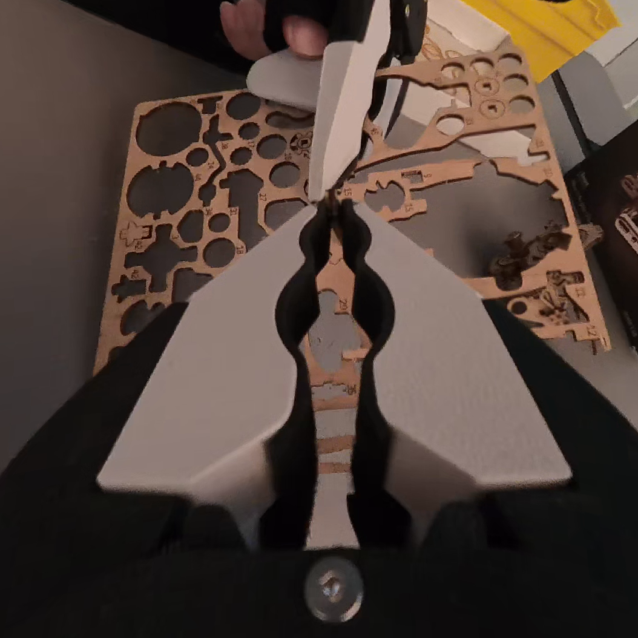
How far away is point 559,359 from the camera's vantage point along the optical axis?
8.2 centimetres

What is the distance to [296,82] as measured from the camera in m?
0.199

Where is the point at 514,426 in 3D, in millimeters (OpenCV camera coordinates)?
(29, 15, 73)

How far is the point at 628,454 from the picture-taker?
2.70 inches

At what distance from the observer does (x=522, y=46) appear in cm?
50.1

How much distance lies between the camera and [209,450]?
0.237ft

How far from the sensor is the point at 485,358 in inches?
3.27

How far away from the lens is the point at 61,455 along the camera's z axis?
2.87 inches

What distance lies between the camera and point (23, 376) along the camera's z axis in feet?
0.595

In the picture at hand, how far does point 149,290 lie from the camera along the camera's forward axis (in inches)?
7.89
